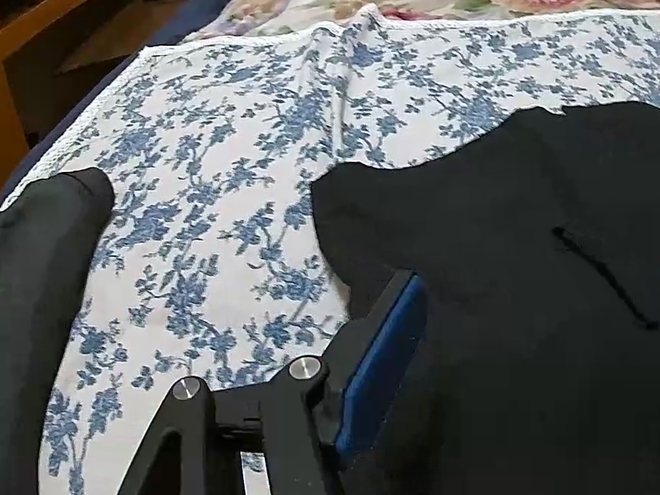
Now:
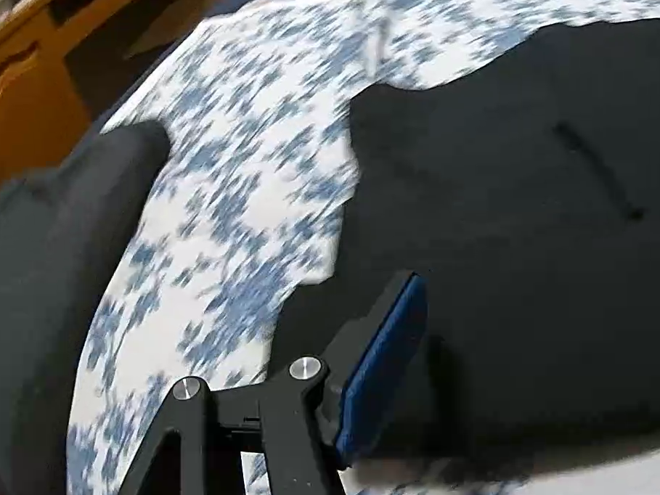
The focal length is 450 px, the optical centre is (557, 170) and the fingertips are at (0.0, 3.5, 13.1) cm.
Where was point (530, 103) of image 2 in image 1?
[517, 201]
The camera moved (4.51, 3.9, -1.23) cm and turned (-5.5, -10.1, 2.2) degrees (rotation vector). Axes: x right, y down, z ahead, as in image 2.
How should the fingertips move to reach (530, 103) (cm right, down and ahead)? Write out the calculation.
Match in image 1: (517, 201)
Lens distortion: small
With the camera's turn undone = (517, 201) rotated by (5.5, 10.1, -2.2) degrees = (597, 158)
Parallax in x = 597 - 530 = 67 px
Pixels from centre = 597 - 557 = 40 px
Depth = (focal length · move right - pixels from centre · move ahead) / parallax = (450 · 4.51 - 40 · (-1.23)) / 67 = (2029.5 - (-49.2)) / 67 = 2078.7 / 67 = 31.0 cm
Right of the camera = (x - centre x) · depth / focal length = (530 - 557) · 31.0 / 450 = -1.9 cm
Down from the camera = (y - centre y) · depth / focal length = (103 - 170) · 31.0 / 450 = -4.6 cm
Offset = (right, down, depth) - fingertips = (-1.9, -4.6, 31.0) - (0.0, 3.5, 13.1) = (-1.9, -8.1, 17.9) cm
Between the fingers? no
